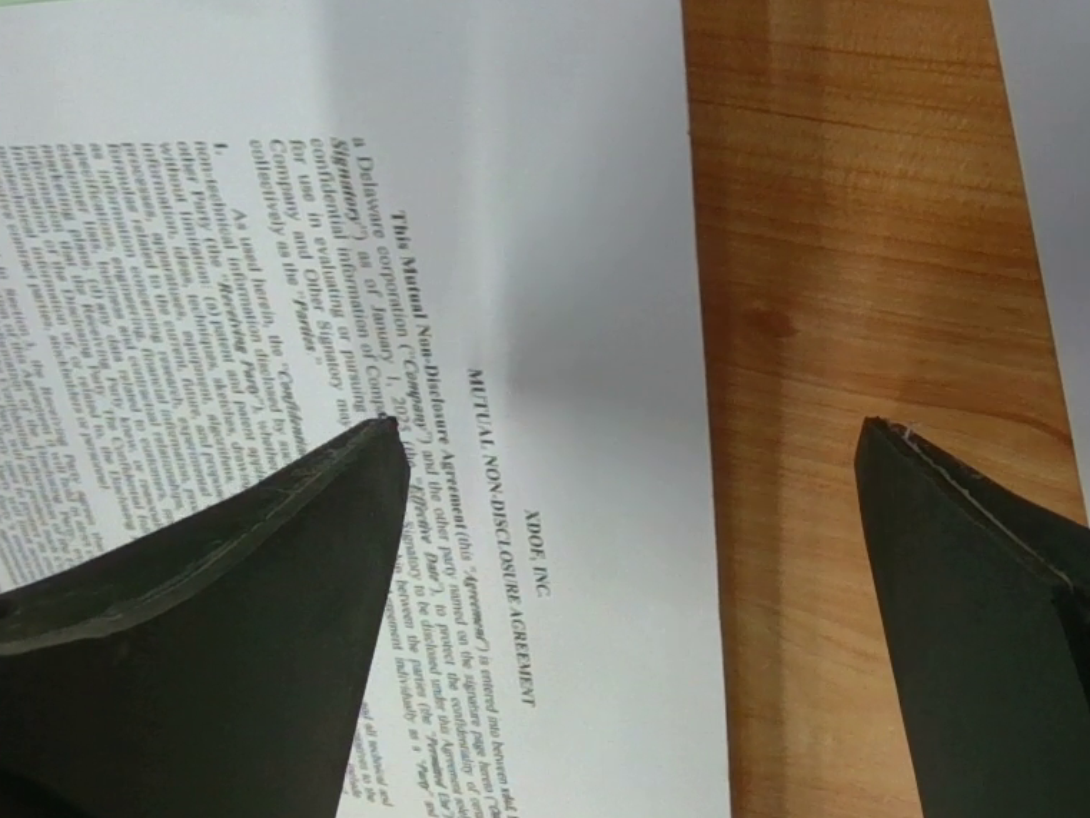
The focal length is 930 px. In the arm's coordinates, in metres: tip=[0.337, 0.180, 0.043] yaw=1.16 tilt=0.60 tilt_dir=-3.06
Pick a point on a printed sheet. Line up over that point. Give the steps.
Printed sheet: pixel (263, 190)
Where the gripper would land: (676, 376)
Error right in the picture ≈ -0.088 m
Error up in the picture ≈ 0.031 m
Picture right, in the arm's axes = (cos(yaw), sin(yaw)) = (cos(1.16), sin(1.16)) = (0.399, 0.917)
Picture up, in the arm's axes = (-sin(yaw), cos(yaw)) = (-0.917, 0.399)
Move = error right × picture right + error up × picture up = -0.088 × (0.399, 0.917) + 0.031 × (-0.917, 0.399) = (-0.064, -0.068) m
Goal = tip + move = (0.337, 0.180) + (-0.064, -0.068) = (0.273, 0.112) m
Length of the move = √((-0.064)² + (-0.068)²) = 0.093 m
Lined up already (within 0.02 m)? 0.093 ≥ 0.02, so no
